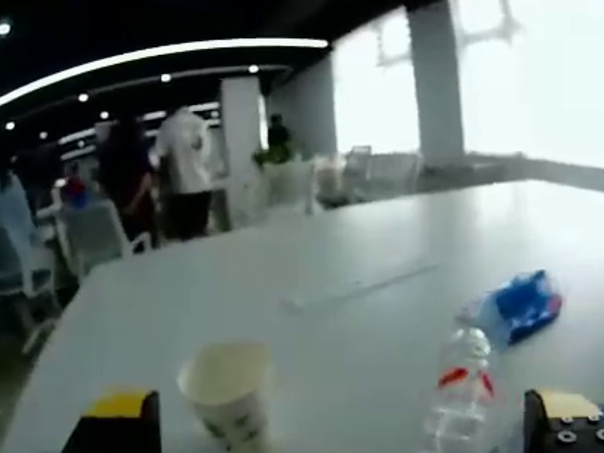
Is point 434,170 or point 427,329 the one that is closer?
point 427,329

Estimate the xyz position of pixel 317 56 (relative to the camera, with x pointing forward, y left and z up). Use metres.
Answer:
(4.580, -0.176, 2.757)

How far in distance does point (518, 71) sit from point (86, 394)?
293.3 cm

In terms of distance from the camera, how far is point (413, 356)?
0.991ft

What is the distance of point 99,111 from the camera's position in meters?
4.734

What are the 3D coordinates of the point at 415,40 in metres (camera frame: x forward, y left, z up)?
(2.778, -1.119, 2.022)

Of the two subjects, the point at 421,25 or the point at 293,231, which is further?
the point at 421,25

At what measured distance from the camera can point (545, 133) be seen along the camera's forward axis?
70.69 inches

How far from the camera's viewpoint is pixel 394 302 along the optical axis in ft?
1.394

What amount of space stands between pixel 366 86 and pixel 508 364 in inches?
158.67

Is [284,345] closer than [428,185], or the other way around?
[284,345]

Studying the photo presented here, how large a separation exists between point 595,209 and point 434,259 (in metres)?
0.942

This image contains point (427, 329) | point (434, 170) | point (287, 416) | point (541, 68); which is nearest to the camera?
point (287, 416)

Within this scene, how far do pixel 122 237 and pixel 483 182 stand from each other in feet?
8.773

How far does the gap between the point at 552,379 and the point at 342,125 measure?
4.460 metres

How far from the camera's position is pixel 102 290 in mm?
617

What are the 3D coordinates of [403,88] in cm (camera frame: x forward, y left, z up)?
(315.8, -107.9, 157.9)

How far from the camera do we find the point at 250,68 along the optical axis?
16.170ft

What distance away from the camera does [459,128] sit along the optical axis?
2.583 m

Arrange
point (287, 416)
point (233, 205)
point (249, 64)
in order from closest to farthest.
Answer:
point (287, 416) < point (233, 205) < point (249, 64)

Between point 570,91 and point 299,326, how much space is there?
8.155ft

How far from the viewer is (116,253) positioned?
1864mm

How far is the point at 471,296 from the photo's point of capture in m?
0.403
